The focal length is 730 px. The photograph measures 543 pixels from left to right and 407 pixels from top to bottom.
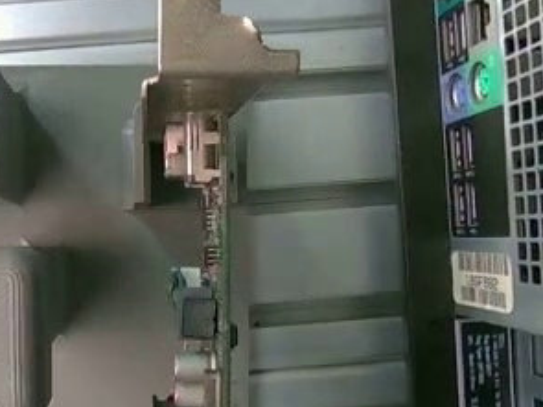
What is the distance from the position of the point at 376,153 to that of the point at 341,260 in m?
0.039

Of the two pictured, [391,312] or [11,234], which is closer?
[11,234]

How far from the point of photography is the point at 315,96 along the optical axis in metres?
0.263

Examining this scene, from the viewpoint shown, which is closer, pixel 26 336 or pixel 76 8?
pixel 26 336

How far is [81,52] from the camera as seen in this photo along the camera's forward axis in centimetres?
25.0

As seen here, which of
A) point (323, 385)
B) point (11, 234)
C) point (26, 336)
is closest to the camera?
point (26, 336)

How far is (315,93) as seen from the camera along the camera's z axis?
0.263 metres

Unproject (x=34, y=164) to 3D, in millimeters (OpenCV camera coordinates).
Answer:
(-81, -14, 240)

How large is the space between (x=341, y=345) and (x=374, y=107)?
84 mm

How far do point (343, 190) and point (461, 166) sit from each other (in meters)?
0.040

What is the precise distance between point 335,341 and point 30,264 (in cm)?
17.0

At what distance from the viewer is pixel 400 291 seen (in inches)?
10.44

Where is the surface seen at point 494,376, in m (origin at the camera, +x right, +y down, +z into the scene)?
(0.074, 0.058, 0.253)

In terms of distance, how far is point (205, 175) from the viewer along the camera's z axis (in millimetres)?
154

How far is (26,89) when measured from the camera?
0.793 ft

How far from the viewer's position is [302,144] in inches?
10.30

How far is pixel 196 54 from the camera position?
0.122 m

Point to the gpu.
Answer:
(219, 267)
